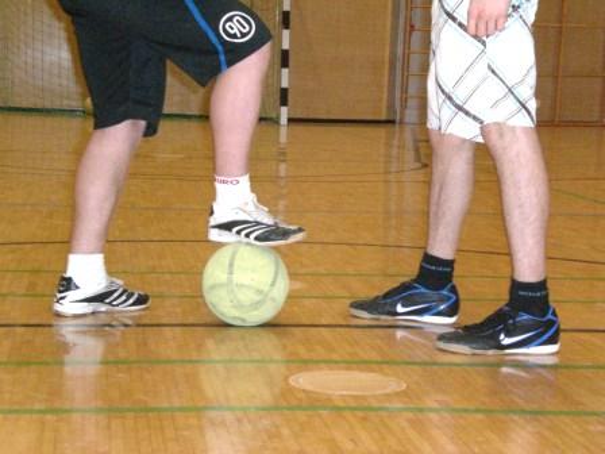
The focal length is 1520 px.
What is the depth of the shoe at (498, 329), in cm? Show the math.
Edge pixels: (437, 336), (559, 335)
Actual span across the line of sight ≈ 29.2 cm
Apparent span = √((559 − 437)² + (336 − 335)²) = 122 px
Distance from the camera = focal length × actual span ÷ apparent span = 1520 × 29.2 ÷ 122 = 363.8 cm
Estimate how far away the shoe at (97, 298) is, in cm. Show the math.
Edge pixels: (54, 295), (150, 299)
Actual span across the line of sight ≈ 25.4 cm
Apparent span = √((150 − 54)² + (299 − 295)²) = 96 px
Distance from the camera = focal length × actual span ÷ apparent span = 1520 × 25.4 ÷ 96 = 402.2 cm
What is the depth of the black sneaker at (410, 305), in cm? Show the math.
Edge pixels: (350, 302), (458, 312)
Actual span across the line of sight ≈ 28.9 cm
Apparent span = √((458 − 350)² + (312 − 302)²) = 108 px
Distance from the camera = focal length × actual span ÷ apparent span = 1520 × 28.9 ÷ 108 = 406.7 cm
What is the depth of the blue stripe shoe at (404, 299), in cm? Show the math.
Edge pixels: (350, 303), (459, 313)
Actual span across the line of sight ≈ 29.1 cm
Apparent span = √((459 − 350)² + (313 − 303)²) = 109 px
Distance from the camera = focal length × actual span ÷ apparent span = 1520 × 29.1 ÷ 109 = 405.8 cm
